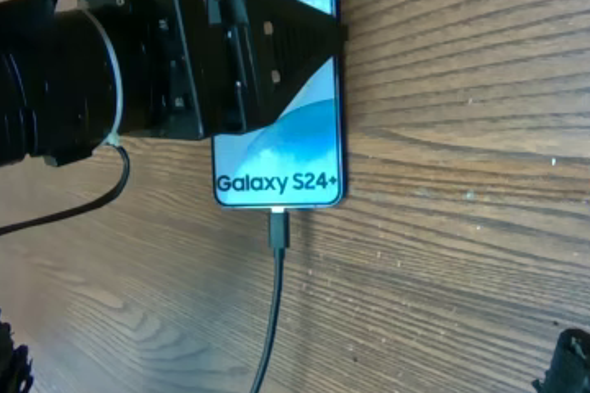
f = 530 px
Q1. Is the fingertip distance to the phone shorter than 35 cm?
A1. yes

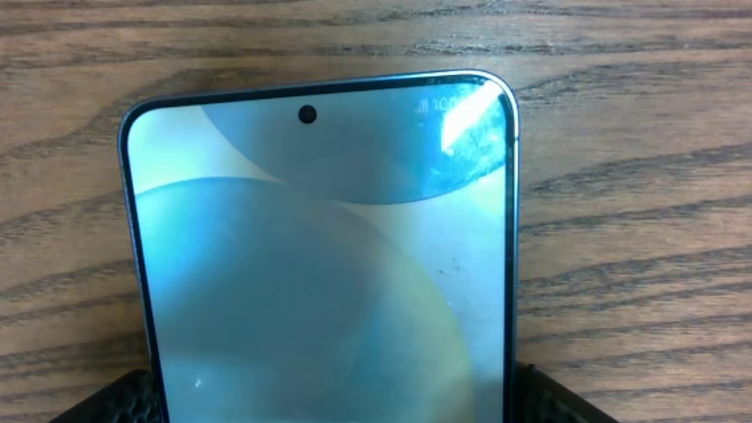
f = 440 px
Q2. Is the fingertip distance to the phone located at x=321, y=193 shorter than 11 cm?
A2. yes

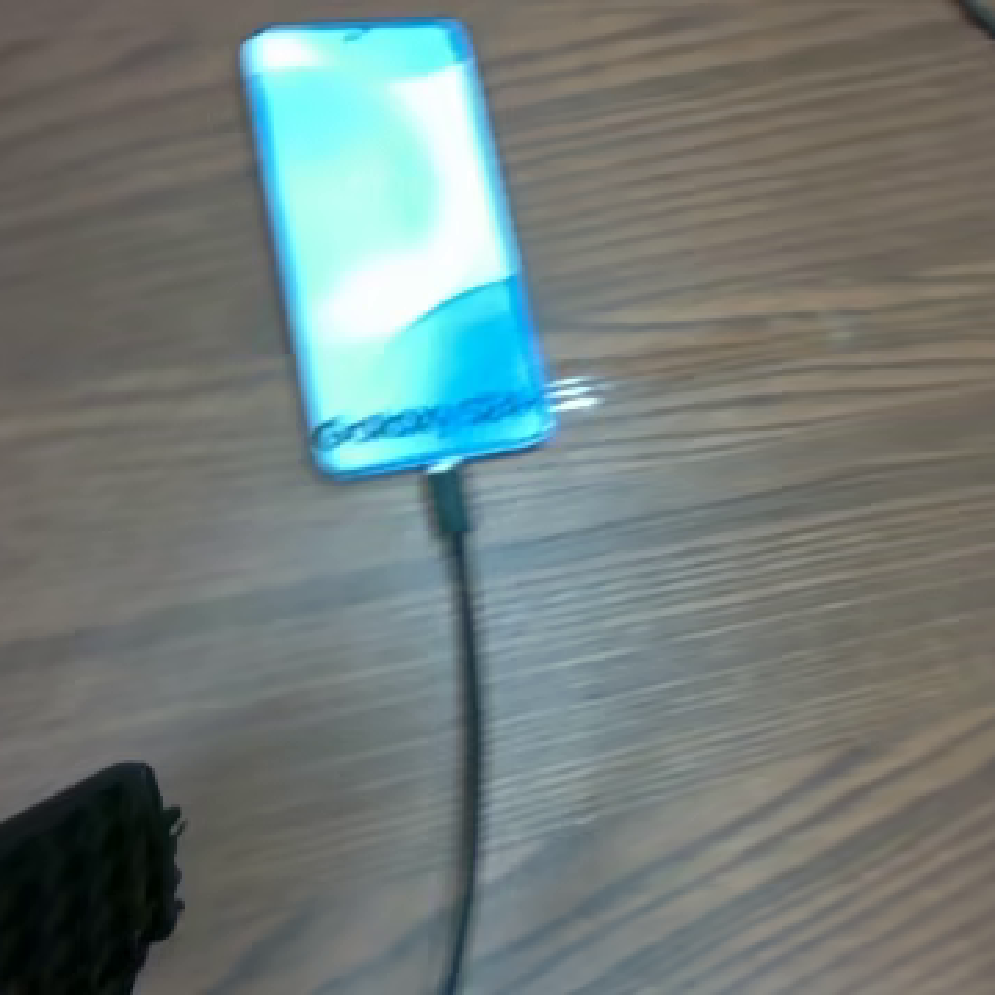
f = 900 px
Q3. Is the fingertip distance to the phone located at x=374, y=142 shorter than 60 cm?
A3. yes

